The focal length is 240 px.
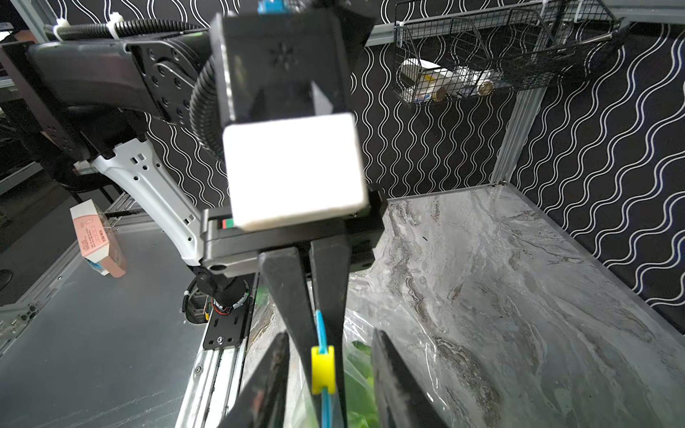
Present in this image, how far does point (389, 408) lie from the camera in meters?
0.069

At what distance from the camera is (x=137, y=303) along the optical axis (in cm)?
53.2

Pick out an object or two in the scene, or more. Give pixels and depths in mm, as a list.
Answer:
- yellow slider (323, 368): 94 mm

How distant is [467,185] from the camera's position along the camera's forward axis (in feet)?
2.632

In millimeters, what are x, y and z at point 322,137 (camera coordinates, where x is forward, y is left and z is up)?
(61, 3, 17)

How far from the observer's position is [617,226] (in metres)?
0.481

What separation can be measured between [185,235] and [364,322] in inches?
13.40

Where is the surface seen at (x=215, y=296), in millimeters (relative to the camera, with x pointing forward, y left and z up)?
(461, 225, -155)

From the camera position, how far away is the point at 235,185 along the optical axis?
58mm

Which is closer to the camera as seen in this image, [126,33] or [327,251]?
[327,251]

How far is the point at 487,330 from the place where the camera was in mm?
423

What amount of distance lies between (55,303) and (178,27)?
0.703 m

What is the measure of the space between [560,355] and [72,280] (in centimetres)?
103.7

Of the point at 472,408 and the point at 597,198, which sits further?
the point at 597,198

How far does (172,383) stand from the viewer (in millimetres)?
409

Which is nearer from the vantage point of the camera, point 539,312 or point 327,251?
point 327,251

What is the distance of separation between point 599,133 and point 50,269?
1.331 metres

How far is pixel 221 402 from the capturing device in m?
0.383
